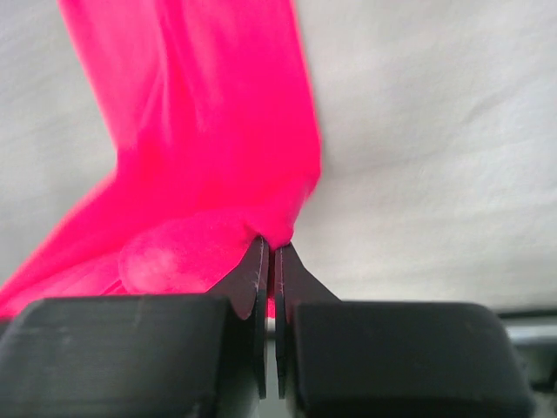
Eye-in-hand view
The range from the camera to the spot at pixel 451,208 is 9.7 in.
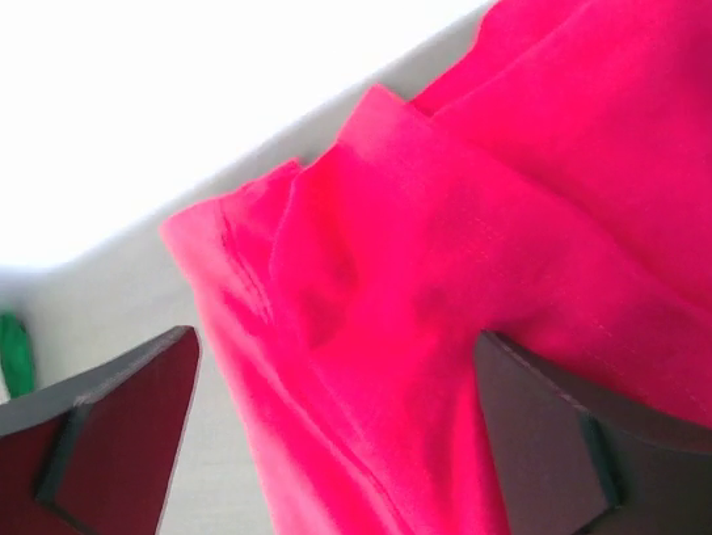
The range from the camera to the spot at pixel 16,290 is 15.4 in.
